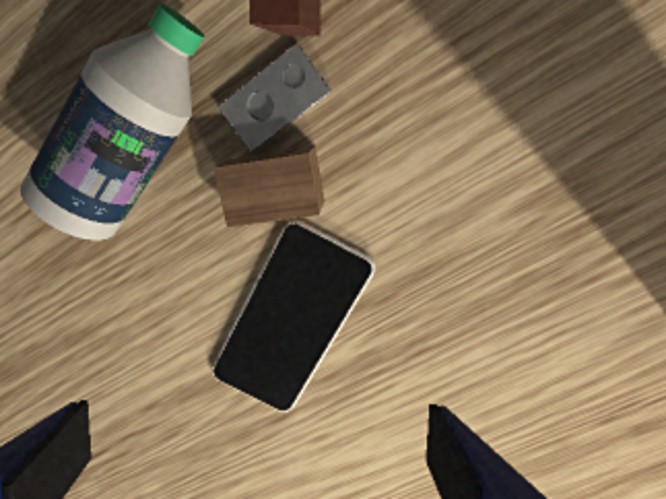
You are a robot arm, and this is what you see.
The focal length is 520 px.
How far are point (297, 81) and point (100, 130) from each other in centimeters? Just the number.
13

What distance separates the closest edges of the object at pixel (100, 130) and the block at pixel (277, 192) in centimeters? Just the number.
3

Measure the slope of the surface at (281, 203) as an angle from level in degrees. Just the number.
0

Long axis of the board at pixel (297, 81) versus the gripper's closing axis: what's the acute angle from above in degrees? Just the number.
37

